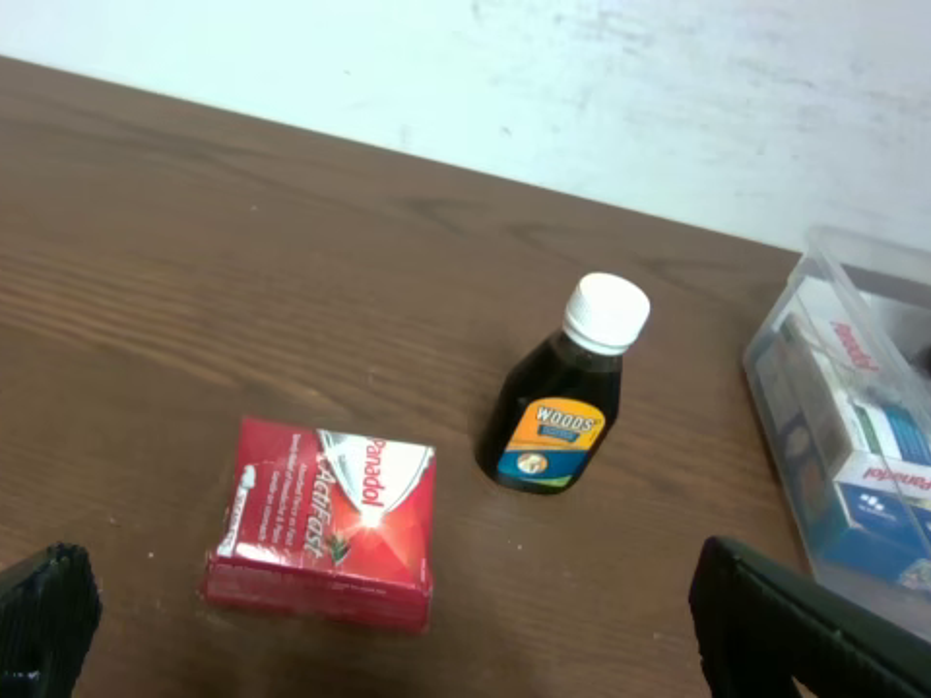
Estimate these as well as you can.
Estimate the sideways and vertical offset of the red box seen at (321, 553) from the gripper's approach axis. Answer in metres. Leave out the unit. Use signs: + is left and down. [0.02, 0.10]
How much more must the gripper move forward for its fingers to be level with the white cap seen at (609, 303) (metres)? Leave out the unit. 0.16
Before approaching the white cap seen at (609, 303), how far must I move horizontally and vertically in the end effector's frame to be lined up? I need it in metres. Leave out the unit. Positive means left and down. [-0.09, 0.02]
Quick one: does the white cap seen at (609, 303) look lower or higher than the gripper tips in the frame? higher
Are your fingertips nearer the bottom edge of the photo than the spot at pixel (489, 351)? yes
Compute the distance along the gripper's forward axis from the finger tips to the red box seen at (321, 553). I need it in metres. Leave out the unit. 0.10
